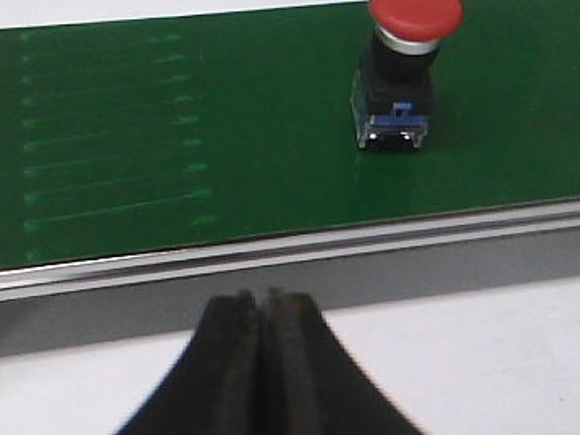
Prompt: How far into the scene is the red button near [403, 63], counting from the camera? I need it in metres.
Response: About 0.326 metres

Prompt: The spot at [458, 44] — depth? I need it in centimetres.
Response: About 42.0 centimetres

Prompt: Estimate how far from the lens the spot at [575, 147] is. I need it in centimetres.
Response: About 38.1 centimetres

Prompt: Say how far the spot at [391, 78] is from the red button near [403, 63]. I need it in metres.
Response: About 0.013 metres

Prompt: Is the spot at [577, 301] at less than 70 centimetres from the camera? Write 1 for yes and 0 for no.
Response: 1

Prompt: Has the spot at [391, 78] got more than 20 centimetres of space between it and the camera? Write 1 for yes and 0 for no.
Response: 1

